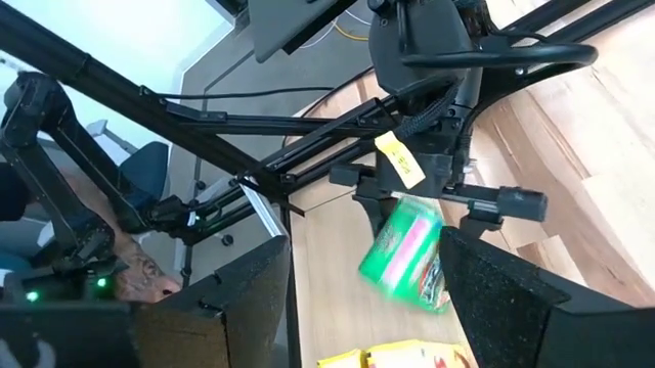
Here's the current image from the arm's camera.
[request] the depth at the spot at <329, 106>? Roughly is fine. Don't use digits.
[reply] Sixty-five centimetres
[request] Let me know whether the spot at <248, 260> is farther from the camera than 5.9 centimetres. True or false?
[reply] True
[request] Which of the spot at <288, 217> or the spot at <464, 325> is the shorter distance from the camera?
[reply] The spot at <464, 325>
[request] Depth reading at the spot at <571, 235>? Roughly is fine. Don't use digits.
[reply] Thirty-five centimetres
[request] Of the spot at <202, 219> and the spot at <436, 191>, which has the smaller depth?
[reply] The spot at <436, 191>
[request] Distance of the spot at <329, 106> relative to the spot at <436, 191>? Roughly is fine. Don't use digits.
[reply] Forty-six centimetres
